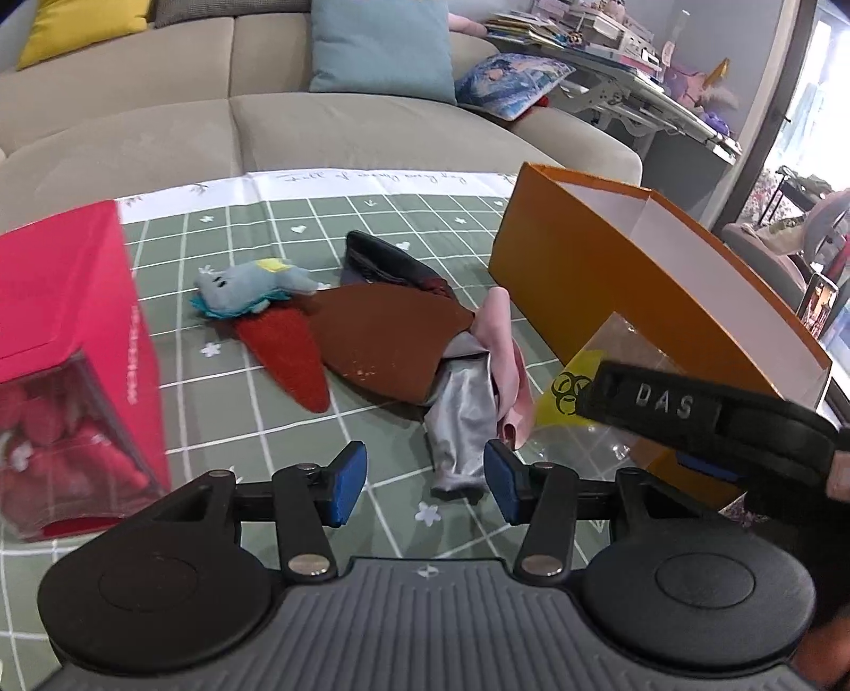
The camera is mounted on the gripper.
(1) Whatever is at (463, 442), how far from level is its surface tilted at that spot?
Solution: 22°.
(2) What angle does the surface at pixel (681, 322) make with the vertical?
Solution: 2°.
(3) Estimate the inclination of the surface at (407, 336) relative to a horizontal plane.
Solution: 23°.
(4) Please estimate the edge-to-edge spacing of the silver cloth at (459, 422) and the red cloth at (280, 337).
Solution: 6 cm.
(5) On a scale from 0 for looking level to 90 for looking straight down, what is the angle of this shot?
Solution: 43°.
